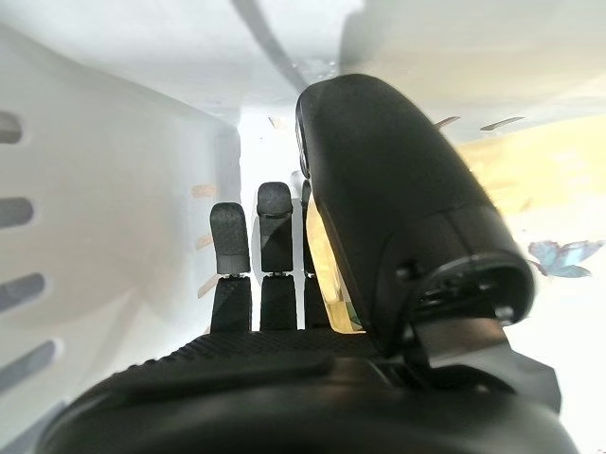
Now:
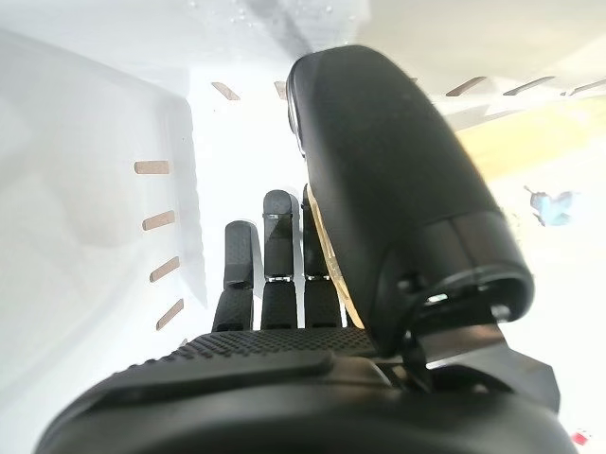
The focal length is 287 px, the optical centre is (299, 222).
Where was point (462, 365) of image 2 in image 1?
on the gripper
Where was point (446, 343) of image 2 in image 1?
on the gripper
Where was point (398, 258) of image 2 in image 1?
on the gripper
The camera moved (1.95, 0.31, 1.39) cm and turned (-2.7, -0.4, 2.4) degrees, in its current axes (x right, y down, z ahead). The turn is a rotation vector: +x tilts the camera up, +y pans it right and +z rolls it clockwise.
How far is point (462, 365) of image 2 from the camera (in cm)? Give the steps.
In image 1: it moves with the camera, so can't triangulate
Estimated depth: about 4.7 cm
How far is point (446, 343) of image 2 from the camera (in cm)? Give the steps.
In image 1: it moves with the camera, so can't triangulate
Estimated depth: about 4.9 cm
